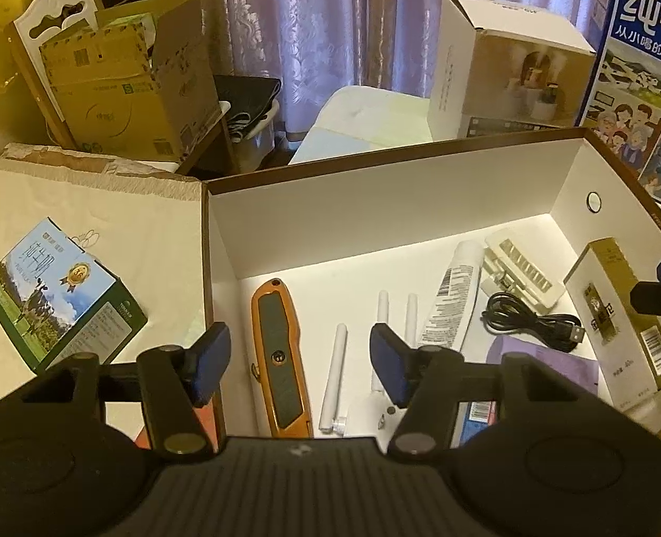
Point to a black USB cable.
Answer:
(532, 317)

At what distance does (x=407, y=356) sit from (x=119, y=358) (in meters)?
0.609

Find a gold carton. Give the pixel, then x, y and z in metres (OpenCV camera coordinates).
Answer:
[622,317], at (0.233, 0.044, 0.248)

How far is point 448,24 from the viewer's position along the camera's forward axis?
33.2 cm

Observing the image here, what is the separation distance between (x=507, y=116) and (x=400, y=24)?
1043 mm

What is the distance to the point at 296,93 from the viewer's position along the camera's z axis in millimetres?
1499

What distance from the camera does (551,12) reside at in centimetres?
30.7

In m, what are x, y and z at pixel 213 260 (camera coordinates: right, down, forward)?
(-0.072, -0.004, 0.236)

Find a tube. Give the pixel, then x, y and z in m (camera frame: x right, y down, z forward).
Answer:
(455, 291), at (0.101, 0.019, 0.308)

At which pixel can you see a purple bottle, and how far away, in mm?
[570,364], 277 mm

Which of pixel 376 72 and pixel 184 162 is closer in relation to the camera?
pixel 184 162

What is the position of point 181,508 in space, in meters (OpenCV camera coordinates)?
(-0.021, 0.035, 0.047)

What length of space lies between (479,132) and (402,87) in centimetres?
112.3

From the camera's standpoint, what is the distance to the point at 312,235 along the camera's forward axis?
316 millimetres

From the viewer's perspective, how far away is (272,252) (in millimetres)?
321

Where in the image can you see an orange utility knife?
[279, 354]

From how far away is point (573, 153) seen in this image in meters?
0.314

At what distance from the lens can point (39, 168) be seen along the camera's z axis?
0.908 meters

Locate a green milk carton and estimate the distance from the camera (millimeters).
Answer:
(62,291), 512 millimeters

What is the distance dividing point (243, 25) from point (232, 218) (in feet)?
4.585

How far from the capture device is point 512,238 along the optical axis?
1.092 feet

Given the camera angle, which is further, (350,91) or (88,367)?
(350,91)

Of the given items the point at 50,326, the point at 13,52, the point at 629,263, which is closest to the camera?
the point at 629,263
